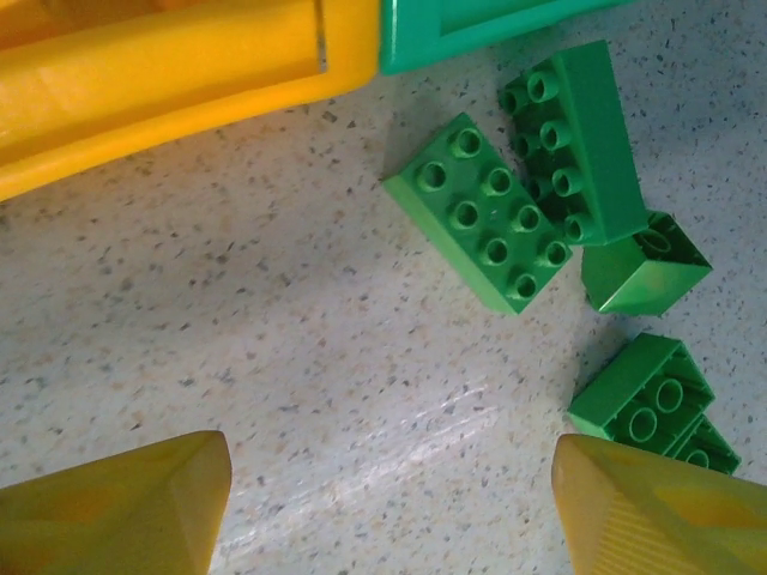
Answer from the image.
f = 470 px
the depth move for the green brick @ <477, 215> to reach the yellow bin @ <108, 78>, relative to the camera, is closer
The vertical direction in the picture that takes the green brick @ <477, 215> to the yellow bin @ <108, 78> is up.
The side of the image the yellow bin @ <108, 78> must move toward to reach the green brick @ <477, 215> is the right.
